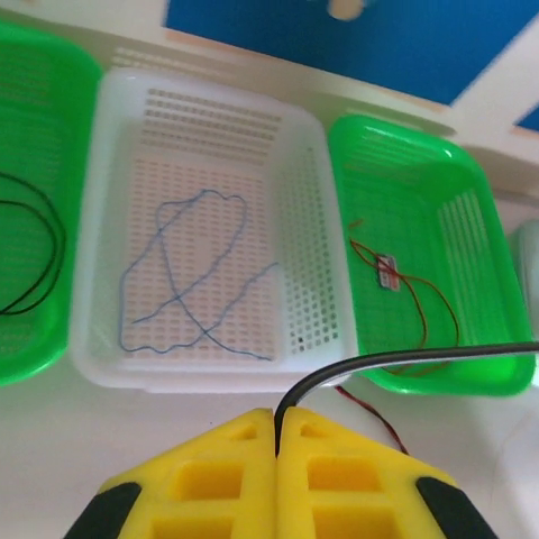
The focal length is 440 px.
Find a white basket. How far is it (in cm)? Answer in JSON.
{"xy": [209, 180], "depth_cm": 58.1}
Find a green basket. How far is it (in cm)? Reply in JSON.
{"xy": [5, 92], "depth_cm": 50.4}
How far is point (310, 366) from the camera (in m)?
0.473
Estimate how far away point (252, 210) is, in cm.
58.5
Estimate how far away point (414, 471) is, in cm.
6.6
